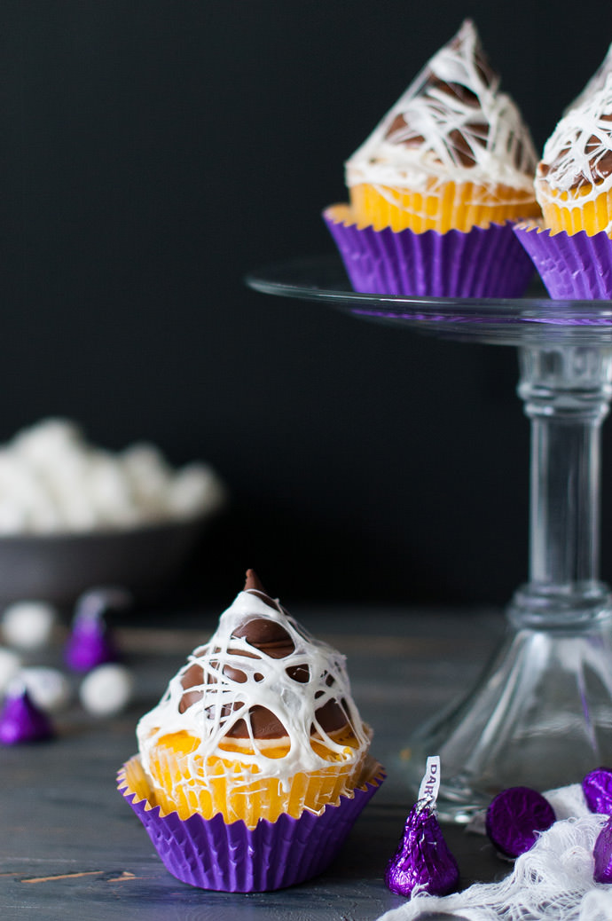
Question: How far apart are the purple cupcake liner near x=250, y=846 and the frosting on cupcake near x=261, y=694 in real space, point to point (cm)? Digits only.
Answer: 4.2

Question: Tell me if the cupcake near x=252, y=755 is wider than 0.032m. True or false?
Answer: true

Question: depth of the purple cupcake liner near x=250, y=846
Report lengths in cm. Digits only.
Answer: 48.5

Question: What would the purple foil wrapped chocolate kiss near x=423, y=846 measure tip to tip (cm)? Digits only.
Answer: 3.6

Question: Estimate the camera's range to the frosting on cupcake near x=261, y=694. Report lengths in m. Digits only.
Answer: 0.484

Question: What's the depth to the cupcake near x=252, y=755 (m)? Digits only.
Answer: 0.479

